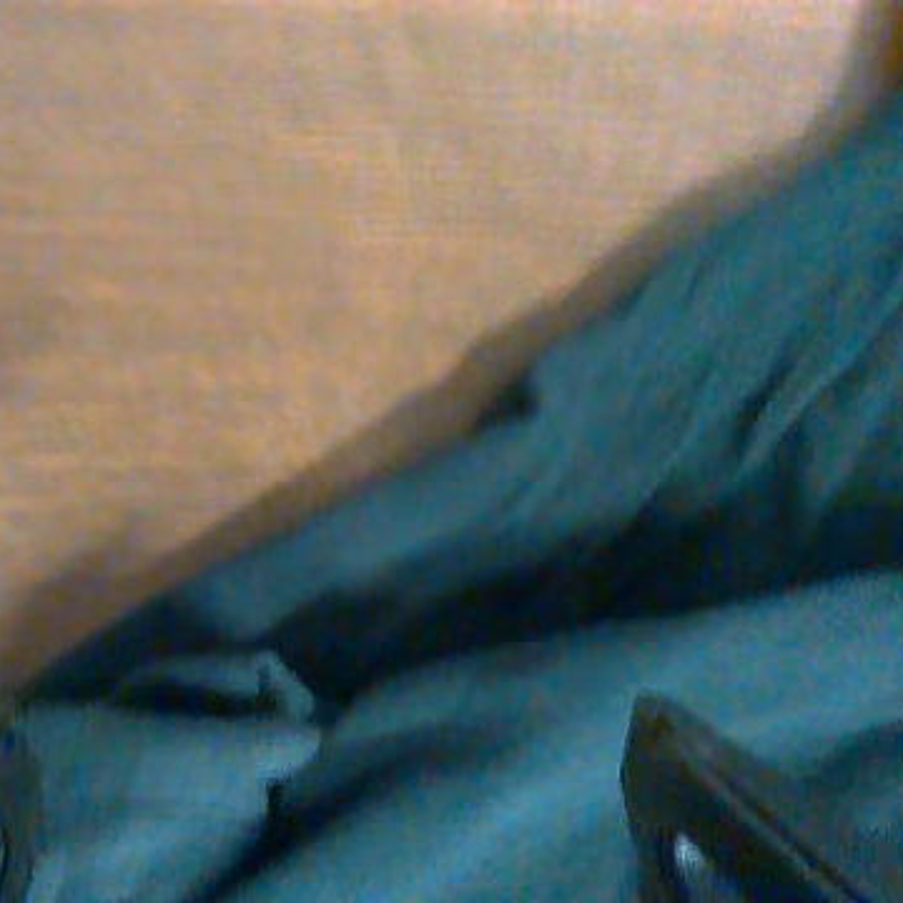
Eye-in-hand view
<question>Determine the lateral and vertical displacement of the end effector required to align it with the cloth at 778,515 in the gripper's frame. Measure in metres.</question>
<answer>0.130 to the right, then 0.049 down</answer>
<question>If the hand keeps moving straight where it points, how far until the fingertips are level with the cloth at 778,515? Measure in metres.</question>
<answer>0.135</answer>
